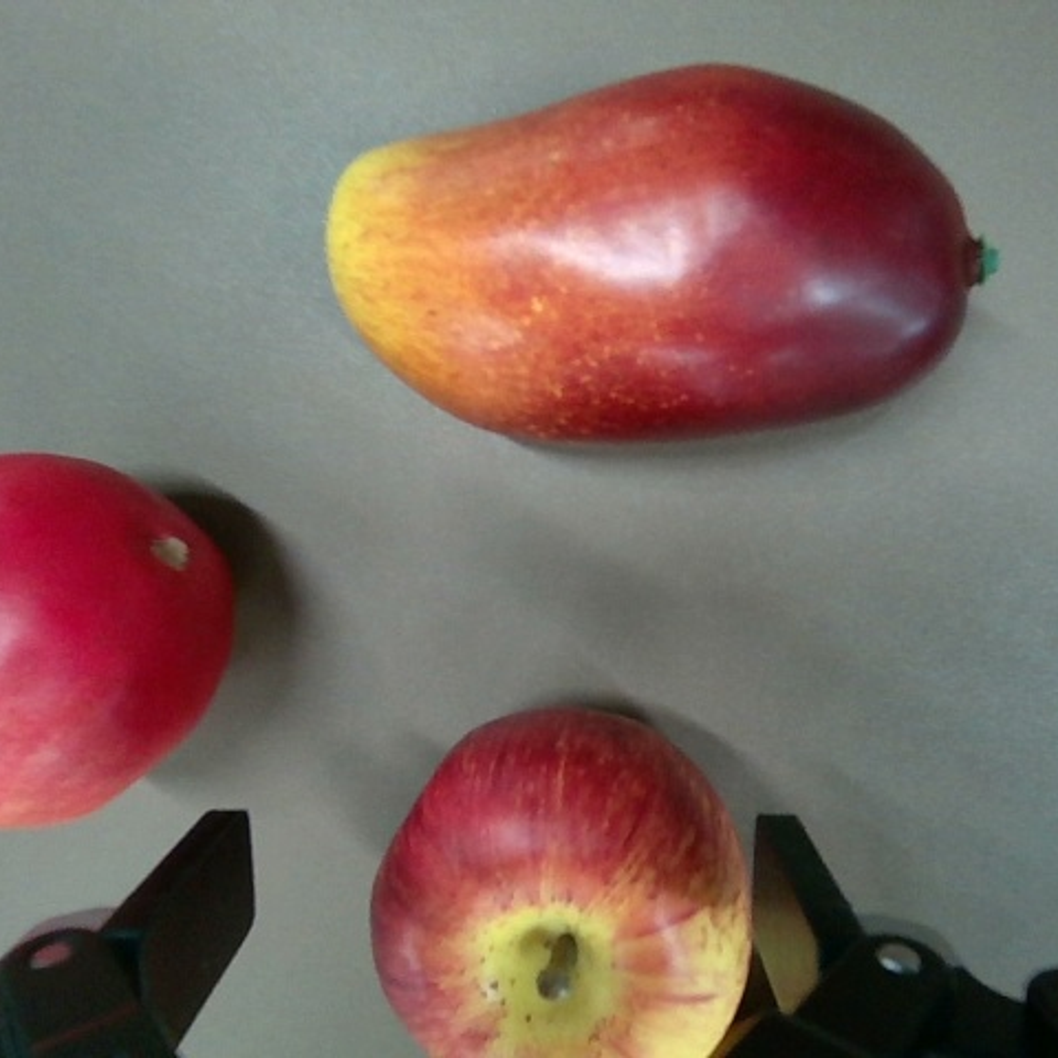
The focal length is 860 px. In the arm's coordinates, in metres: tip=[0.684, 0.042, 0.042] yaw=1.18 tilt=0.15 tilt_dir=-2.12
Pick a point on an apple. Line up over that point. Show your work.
Apple: pixel (560, 893)
Spot straight below the gripper: (502, 861)
Offset right in the image ~ 0.015 m
Offset up in the image ~ 0.004 m
Image right, in the arm's axes = (cos(yaw), sin(yaw)) = (cos(1.18), sin(1.18)) = (0.381, 0.925)
Image up, in the arm's axes = (-sin(yaw), cos(yaw)) = (-0.925, 0.381)
Move = offset right * image right + offset up * image up = 0.015 * (0.381, 0.925) + 0.004 * (-0.925, 0.381) = (0.002, 0.015) m
New position = tip + move = (0.684, 0.042) + (0.002, 0.015) = (0.686, 0.057) m
Length of the move = sqrt(0.002**2 + 0.015**2) = 0.015 m
Lined up before the move (within 0.02 m)? 0.015 < 0.02, so yes
